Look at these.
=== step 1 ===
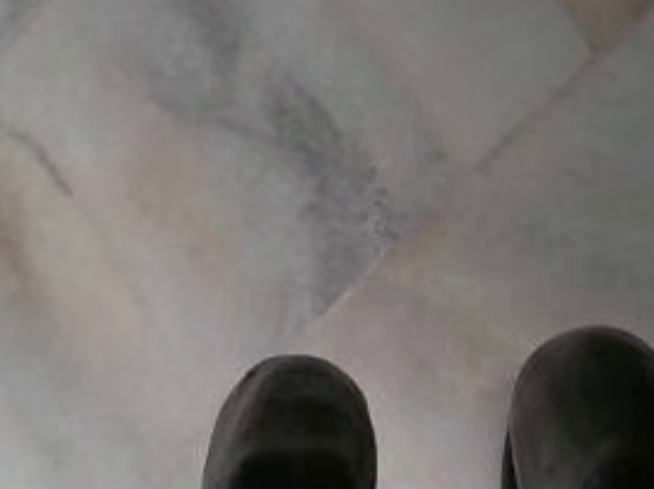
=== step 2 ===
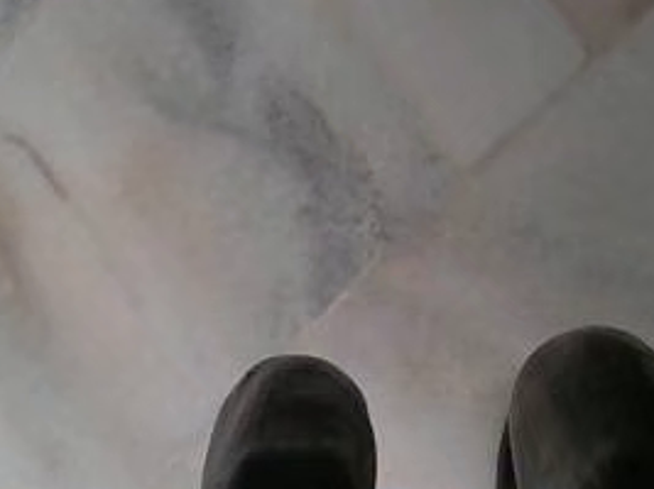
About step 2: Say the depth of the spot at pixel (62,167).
0.688 meters.
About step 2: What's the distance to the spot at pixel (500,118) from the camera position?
0.662 meters.
